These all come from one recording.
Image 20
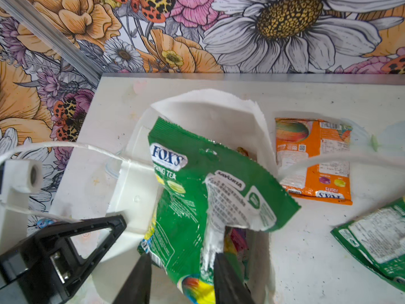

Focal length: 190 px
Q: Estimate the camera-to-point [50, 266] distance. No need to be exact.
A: 16 centimetres
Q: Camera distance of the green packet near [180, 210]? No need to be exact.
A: 19 centimetres
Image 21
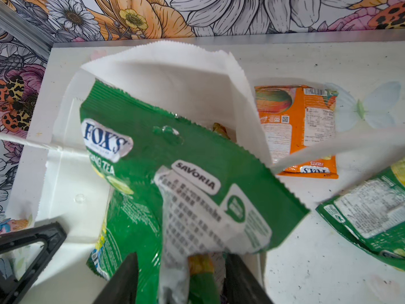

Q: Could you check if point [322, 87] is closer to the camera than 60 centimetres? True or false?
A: True
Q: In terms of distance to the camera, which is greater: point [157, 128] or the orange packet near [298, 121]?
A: The orange packet near [298, 121]
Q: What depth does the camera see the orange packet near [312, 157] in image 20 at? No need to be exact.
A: 37 centimetres
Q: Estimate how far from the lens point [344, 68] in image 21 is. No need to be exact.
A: 36 centimetres
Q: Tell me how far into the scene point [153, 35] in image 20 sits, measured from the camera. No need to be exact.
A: 47 centimetres
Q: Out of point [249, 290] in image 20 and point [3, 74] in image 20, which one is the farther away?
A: Point [3, 74] in image 20
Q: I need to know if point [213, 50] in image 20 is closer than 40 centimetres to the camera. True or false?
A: False
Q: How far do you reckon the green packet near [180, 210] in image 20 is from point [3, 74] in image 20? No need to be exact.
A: 62 centimetres
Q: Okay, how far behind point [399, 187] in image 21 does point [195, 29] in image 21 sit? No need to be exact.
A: 15 centimetres
